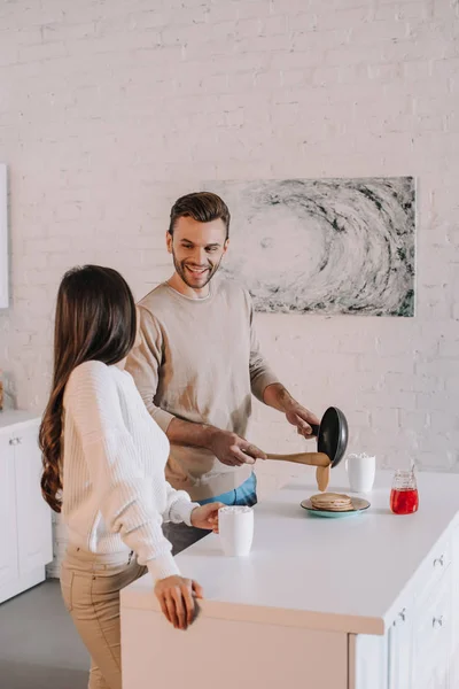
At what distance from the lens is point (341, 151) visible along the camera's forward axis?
4105 mm

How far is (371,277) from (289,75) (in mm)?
967

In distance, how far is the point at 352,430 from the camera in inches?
166

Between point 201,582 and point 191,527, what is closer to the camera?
point 201,582

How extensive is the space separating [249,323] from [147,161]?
5.12 ft

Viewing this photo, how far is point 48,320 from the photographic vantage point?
4746mm

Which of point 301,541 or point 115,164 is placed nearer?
point 301,541

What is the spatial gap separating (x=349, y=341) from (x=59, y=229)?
1.57m

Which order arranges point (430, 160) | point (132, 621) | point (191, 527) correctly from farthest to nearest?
point (430, 160)
point (191, 527)
point (132, 621)

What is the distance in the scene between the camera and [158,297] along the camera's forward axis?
297cm

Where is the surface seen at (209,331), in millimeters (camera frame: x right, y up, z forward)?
(-64, 42, 3002)

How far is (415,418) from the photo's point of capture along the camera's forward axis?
4.11 meters

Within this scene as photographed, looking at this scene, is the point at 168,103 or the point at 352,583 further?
the point at 168,103

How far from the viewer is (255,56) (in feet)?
13.8

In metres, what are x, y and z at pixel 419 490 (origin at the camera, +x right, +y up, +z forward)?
(0.58, -0.44, 2.85)

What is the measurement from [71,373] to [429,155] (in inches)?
95.6

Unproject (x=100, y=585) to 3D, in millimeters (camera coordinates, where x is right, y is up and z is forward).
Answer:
(-293, -546, 2133)

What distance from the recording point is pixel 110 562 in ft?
7.02

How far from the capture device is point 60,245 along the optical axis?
4664mm

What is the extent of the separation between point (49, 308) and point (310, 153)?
1.54 meters

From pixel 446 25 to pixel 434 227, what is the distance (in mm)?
835

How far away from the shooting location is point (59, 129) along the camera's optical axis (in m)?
4.62

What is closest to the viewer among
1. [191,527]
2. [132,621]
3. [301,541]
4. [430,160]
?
[132,621]
